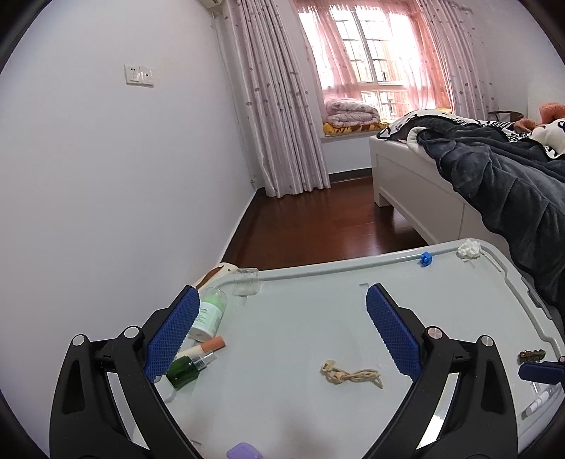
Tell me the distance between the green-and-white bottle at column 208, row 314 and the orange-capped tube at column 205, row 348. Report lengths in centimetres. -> 5.8
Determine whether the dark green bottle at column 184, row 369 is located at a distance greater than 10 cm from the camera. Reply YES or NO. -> YES
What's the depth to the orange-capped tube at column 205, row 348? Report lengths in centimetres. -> 28.1
